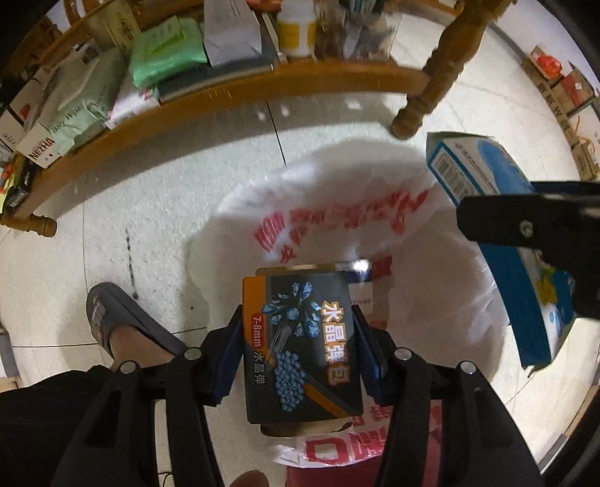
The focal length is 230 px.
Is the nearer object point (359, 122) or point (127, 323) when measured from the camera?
point (127, 323)

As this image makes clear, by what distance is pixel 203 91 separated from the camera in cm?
21.3

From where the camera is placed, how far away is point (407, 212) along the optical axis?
0.690 ft

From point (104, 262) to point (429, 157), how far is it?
542 mm

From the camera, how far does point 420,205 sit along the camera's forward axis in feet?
0.637

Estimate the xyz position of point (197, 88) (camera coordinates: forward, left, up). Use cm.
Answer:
(20.8, 12.3, 19.9)

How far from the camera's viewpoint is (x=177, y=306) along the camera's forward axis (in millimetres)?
352

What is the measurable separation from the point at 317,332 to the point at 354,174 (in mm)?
110

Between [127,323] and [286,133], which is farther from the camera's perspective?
[286,133]

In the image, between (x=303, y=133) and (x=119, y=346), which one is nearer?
(x=119, y=346)

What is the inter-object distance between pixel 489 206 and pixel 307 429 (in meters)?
0.118

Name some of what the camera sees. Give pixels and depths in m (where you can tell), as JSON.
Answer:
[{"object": "medicine box", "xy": [487, 180], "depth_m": 0.068}, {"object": "white bottle", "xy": [296, 26]}, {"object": "white plastic bag", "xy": [337, 209], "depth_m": 0.199}, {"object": "turned table leg", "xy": [431, 89], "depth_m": 0.251}]

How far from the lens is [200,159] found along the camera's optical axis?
1.271 feet

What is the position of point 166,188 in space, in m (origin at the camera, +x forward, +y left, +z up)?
(0.378, 0.253, 0.122)

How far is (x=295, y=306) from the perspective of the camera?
10.1 cm

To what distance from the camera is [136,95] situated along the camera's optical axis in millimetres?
192

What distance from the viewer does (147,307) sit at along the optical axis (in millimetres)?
349

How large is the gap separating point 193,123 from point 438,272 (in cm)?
50.8
